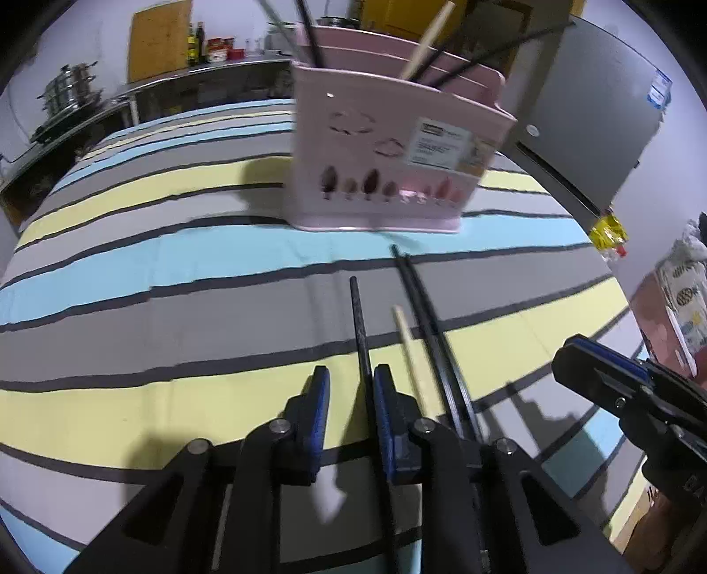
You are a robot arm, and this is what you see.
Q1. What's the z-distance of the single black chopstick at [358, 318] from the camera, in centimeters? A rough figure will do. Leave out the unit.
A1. 15

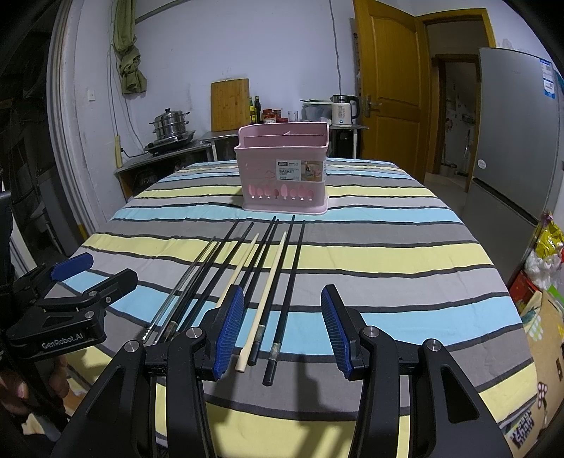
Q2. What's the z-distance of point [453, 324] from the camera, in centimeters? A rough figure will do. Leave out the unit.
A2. 15

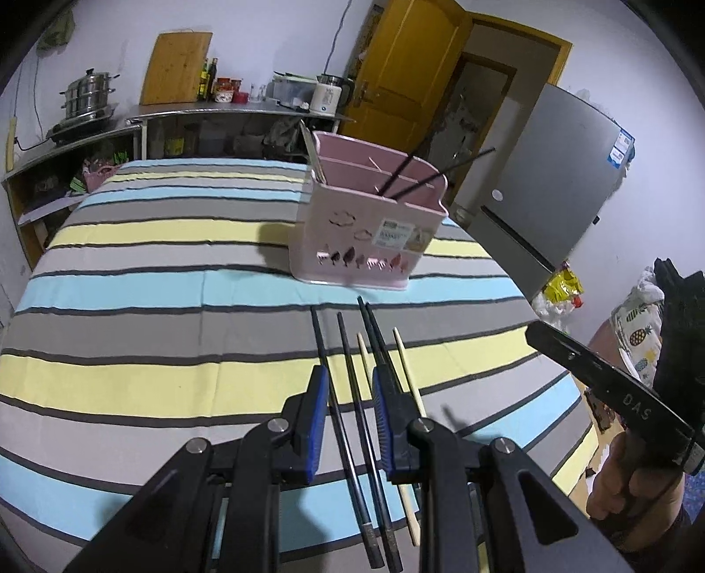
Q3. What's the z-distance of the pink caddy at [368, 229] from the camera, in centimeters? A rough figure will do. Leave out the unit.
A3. 26

